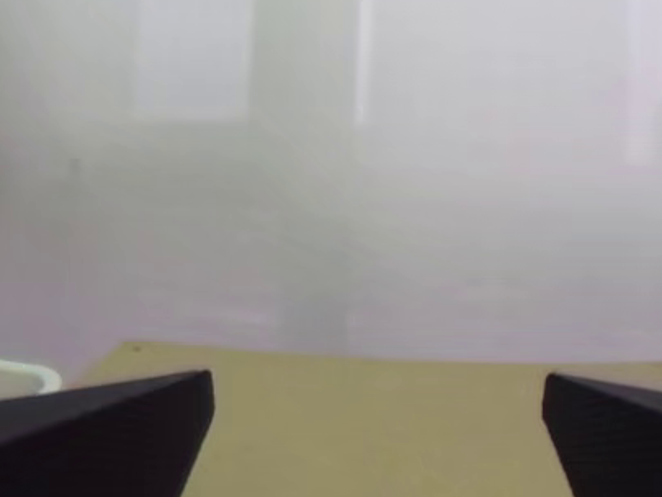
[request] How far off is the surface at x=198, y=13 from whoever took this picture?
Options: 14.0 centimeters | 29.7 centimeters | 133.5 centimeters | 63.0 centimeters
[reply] 63.0 centimeters
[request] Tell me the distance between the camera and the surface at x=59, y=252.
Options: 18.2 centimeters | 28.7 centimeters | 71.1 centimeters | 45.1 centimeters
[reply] 71.1 centimeters
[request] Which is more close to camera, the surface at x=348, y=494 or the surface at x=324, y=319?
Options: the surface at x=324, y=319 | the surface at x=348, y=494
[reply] the surface at x=348, y=494
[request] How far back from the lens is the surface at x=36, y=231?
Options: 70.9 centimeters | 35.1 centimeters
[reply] 70.9 centimeters
